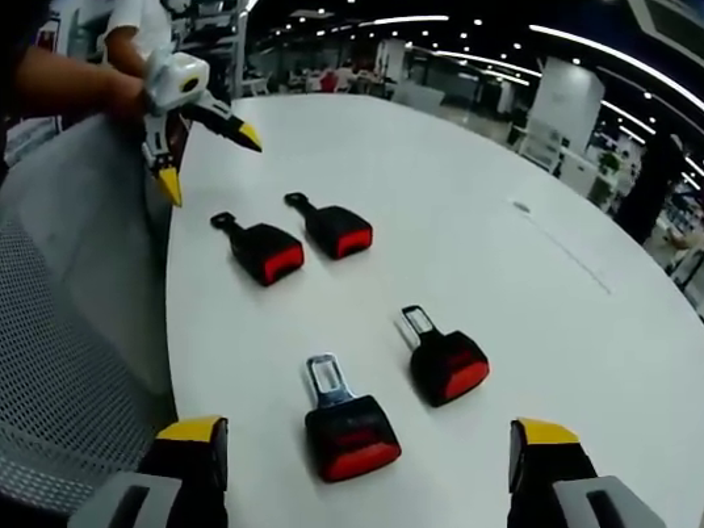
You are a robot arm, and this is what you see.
What's the depth of the surface at (322, 373) in this frame? Round it. 20 cm
I'd like the distance from the camera to the surface at (401, 70). Round it. 470 cm
Which has the lower depth value, the surface at (549, 143) or the surface at (497, 214)? the surface at (497, 214)
Estimate how far from the lens the surface at (277, 449) is. Round it. 15 cm
distance camera the surface at (413, 330)
Round it. 24 cm
Say whether the surface at (348, 352) is located less than 29 cm from the camera that shot this. Write 1 for yes and 0 for no. 1
